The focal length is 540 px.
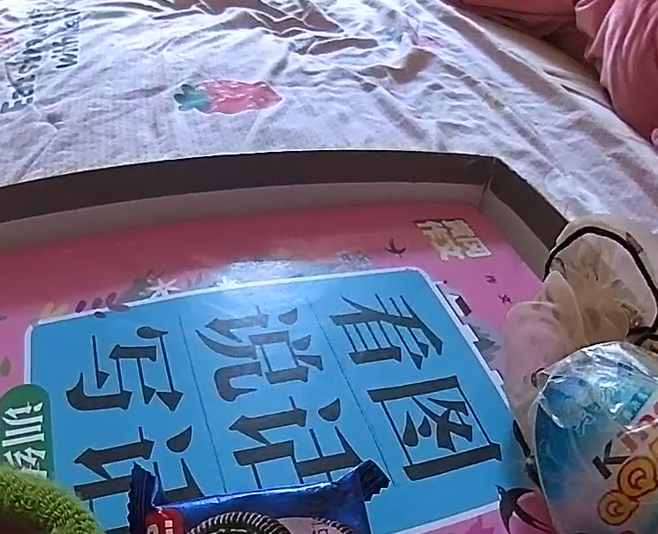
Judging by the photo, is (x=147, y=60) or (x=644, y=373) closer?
(x=644, y=373)

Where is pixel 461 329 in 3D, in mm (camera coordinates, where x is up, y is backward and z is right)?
(-24, -221, 55)

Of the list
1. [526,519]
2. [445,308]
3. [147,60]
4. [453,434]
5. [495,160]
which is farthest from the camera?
[147,60]

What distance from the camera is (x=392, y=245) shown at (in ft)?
0.847

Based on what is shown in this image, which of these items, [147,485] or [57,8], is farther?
[57,8]

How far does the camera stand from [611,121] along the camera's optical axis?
58.0cm

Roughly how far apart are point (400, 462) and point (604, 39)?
0.717 meters

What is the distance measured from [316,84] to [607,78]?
0.454 metres

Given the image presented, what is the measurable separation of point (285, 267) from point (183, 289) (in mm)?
45

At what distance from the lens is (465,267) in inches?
10.04

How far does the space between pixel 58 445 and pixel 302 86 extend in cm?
32.9

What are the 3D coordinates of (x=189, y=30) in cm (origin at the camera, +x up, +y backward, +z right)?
(22.9, -46.9, -12.0)

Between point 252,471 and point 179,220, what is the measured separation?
13.3 centimetres

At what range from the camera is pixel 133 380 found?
17.5 centimetres

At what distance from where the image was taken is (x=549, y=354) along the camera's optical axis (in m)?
0.168

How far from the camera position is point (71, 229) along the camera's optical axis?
0.745ft

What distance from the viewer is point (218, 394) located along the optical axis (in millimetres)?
175

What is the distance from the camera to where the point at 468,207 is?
295 mm

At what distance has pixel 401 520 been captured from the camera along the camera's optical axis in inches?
5.87

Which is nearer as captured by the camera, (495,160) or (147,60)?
(495,160)

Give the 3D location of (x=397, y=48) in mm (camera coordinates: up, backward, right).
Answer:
(220, -511, 71)

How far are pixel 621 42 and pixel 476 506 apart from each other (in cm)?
67.4

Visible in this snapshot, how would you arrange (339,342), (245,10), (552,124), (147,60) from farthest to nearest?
(245,10) → (552,124) → (147,60) → (339,342)
